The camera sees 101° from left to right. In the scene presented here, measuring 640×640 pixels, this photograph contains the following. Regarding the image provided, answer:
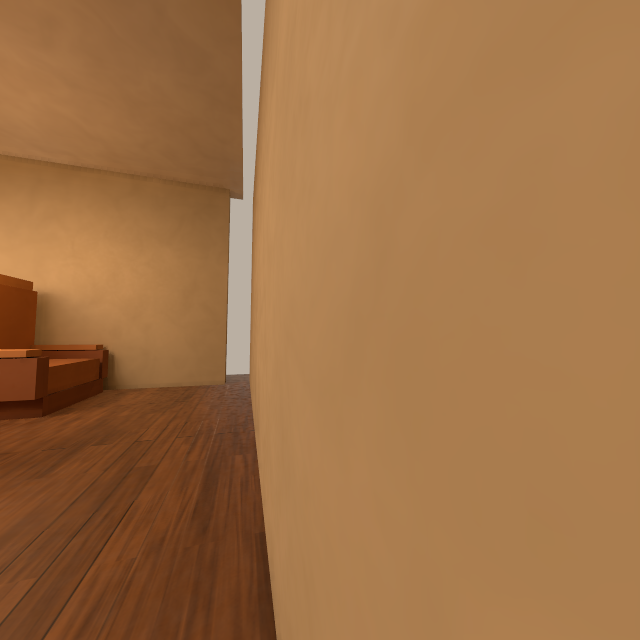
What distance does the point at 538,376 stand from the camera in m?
0.09

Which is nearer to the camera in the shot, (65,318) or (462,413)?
(462,413)

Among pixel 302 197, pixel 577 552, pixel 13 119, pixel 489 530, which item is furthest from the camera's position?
pixel 13 119

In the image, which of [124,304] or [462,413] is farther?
[124,304]

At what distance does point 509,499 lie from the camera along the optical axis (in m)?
0.09

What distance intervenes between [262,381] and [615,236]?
134.5cm

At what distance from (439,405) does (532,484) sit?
4.5cm

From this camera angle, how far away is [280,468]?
0.65m

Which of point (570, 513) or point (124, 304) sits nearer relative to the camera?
point (570, 513)

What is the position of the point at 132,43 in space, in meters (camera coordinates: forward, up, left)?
(2.026, 2.158, 1.463)

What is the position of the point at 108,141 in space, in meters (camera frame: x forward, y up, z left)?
(3.064, 2.107, 2.496)

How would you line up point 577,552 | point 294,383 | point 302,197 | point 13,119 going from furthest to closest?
point 13,119
point 294,383
point 302,197
point 577,552

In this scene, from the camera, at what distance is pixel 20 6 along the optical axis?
179.9cm

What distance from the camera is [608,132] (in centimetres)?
7.0

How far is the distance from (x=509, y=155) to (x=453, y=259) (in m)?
0.04

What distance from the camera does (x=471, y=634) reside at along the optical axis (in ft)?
0.35

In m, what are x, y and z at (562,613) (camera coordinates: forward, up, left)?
(0.077, -0.088, -0.072)

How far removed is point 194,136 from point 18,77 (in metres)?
1.41

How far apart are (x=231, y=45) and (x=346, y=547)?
305.4 centimetres

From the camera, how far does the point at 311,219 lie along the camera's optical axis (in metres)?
0.39

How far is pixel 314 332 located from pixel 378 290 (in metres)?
0.18

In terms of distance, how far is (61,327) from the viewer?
132.97 inches

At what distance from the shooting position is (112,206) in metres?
3.61
